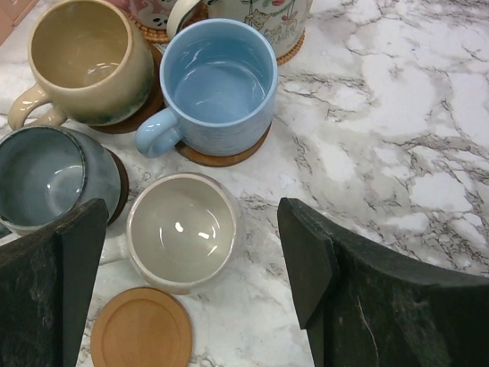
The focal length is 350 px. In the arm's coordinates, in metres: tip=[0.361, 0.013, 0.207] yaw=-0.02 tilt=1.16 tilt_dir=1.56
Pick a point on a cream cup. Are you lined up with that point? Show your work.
Cream cup: pixel (181, 228)
Going straight down, the gripper lands at: (202, 236)
Error right in the picture ~ -0.018 m
Error up in the picture ~ 0.006 m
Picture right, in the arm's axes = (cos(yaw), sin(yaw)) = (cos(-0.02), sin(-0.02)) = (1.000, -0.020)
Picture up, in the arm's axes = (-sin(yaw), cos(yaw)) = (0.020, 1.000)
Move = error right * picture right + error up * picture up = -0.018 * (1.000, -0.020) + 0.006 * (0.020, 1.000) = (-0.018, 0.006) m
Goal = tip + move = (0.361, 0.013) + (-0.018, 0.006) = (0.343, 0.019) m
Length of the move = sqrt((-0.018)**2 + 0.006**2) = 0.019 m
Lined up (within 0.02 m)? 0.019 < 0.02, so yes
